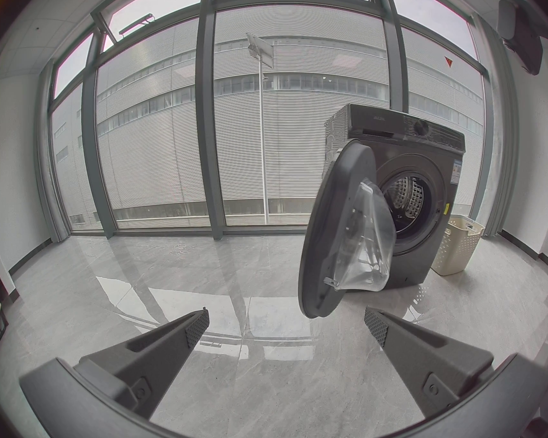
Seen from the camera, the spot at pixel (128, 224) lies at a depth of 154 centimetres.
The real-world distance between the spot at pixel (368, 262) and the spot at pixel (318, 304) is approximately 13 centimetres.
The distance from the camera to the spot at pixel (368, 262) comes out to 29 centimetres.
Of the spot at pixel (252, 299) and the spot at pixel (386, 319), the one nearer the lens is the spot at pixel (386, 319).
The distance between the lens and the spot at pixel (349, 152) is 26 centimetres.
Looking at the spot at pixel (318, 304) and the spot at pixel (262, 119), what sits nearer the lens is the spot at pixel (318, 304).
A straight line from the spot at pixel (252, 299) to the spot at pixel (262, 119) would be 121 centimetres long.
